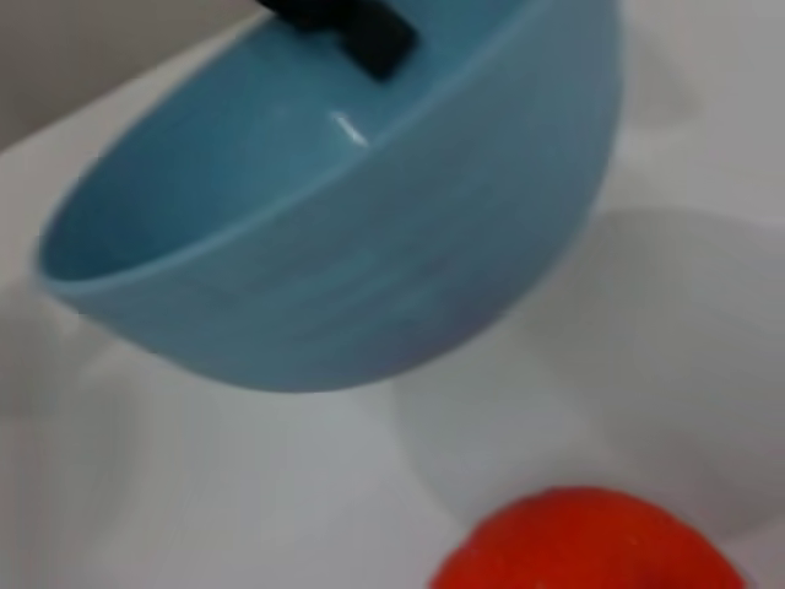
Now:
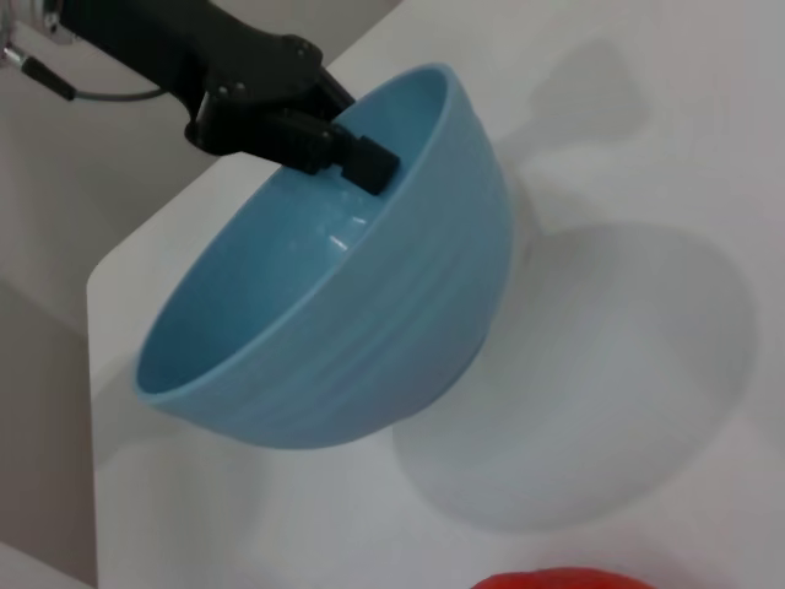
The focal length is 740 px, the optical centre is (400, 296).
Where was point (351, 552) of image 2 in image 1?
[219, 569]
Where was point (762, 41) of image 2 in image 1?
[753, 69]
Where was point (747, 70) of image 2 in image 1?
[734, 98]
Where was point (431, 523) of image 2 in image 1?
[319, 549]
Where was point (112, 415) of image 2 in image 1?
out of view
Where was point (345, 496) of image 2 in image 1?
[220, 499]
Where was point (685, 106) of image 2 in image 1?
[662, 123]
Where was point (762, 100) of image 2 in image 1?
[747, 134]
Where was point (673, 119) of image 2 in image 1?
[649, 135]
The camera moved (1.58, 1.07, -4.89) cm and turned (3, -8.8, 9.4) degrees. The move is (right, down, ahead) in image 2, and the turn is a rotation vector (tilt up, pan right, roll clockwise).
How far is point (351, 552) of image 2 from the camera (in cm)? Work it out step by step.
Same point in image 1: (219, 569)
Lens distortion: small
With the camera's turn undone = (219, 569) rotated by (-3, 8.8, -9.4) degrees = (383, 624)
Parallax in y = 624 - 552 = 72 px
Pixels from centre = 624 - 296 = 328 px
Depth = (focal length * move down - pixels from centre * move ahead) / parallax = (740 * 1.07 - 328 * (-4.89)) / 72 = (791.8 - (-1603.92)) / 72 = 2395.72 / 72 = 33.3 cm
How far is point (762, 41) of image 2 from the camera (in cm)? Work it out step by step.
Same point in image 1: (753, 69)
Lens distortion: small
With the camera's turn undone = (753, 69) rotated by (-3, 8.8, -9.4) degrees = (853, 25)
Parallax in x = 853 - 762 = 91 px
Pixels from centre = 853 - 400 = 453 px
Depth = (focal length * move right - pixels from centre * move ahead) / parallax = (740 * 1.58 - 453 * (-4.89)) / 91 = (1169.2 - (-2215.17)) / 91 = 3384.37 / 91 = 37.2 cm
